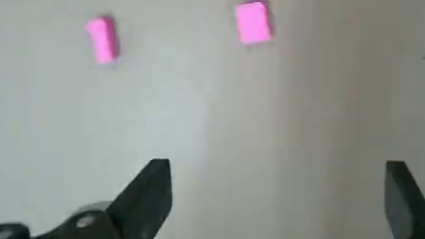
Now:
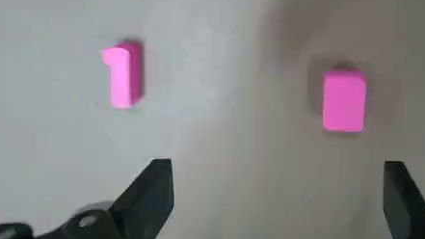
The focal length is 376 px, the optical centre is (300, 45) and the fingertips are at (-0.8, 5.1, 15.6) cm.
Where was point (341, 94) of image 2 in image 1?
[249, 16]
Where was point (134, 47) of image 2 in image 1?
[108, 19]
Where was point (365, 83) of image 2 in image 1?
[263, 5]
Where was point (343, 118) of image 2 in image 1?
[254, 32]
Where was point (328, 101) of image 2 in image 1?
[241, 23]
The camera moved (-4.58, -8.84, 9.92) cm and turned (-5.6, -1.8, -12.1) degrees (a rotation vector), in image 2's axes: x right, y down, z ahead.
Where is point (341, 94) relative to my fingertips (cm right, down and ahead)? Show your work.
Same point in image 1: (249, 16)
Lens distortion: small
With the camera's turn undone = (249, 16) rotated by (5.6, 1.8, 12.1) degrees = (271, -30)
Parallax in y = -30 - 94 = -124 px
Pixels from centre = -30 - 45 = -75 px
Depth = (focal length × move down - pixels from centre × move ahead) / parallax = (376 × (-8.84) - (-75) × 9.92) / (-124) = (-3323.84 - (-744)) / (-124) = -2579.84 / (-124) = 20.8 cm
Right of the camera = (x - centre x) × depth / focal length = (341 - 300) × 20.8 / 376 = 2.3 cm
Down from the camera = (y - centre y) × depth / focal length = (94 - 45) × 20.8 / 376 = 2.7 cm
From the fingertips = (right, down, depth) - fingertips = (2.3, 2.7, 20.8) - (-0.8, 5.1, 15.6) = (3.1, -2.4, 5.2) cm
Between the fingers? no
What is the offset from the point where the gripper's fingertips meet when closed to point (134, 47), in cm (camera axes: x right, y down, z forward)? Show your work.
Same point in image 1: (108, 19)
Lens distortion: small
With the camera's turn undone = (108, 19) rotated by (5.6, 1.8, 12.1) degrees = (133, -56)
Parallax in y = -56 - 47 = -103 px
Pixels from centre = -56 - 45 = -101 px
Depth = (focal length × move down - pixels from centre × move ahead) / parallax = (376 × (-8.84) - (-101) × 9.92) / (-103) = (-3323.84 - (-1001.92)) / (-103) = -2321.92 / (-103) = 22.5 cm
Right of the camera = (x - centre x) × depth / focal length = (134 - 300) × 22.5 / 376 = -9.9 cm
Down from the camera = (y - centre y) × depth / focal length = (47 - 45) × 22.5 / 376 = 0.1 cm
From the fingertips = (right, down, depth) - fingertips = (-9.9, 0.1, 22.5) - (-0.8, 5.1, 15.6) = (-9.1, -5.0, 6.9) cm
Between the fingers? no
